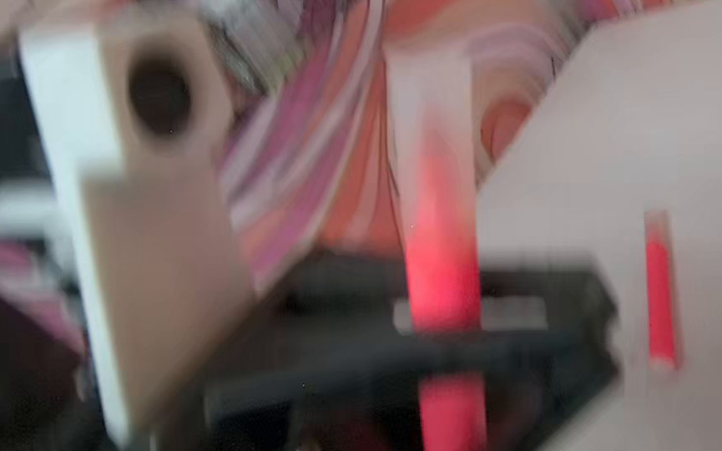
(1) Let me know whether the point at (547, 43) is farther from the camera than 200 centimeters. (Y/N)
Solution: N
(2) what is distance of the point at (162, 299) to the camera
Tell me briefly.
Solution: About 14.4 centimeters.
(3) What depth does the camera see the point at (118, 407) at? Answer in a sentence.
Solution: It's about 13.8 centimeters away.
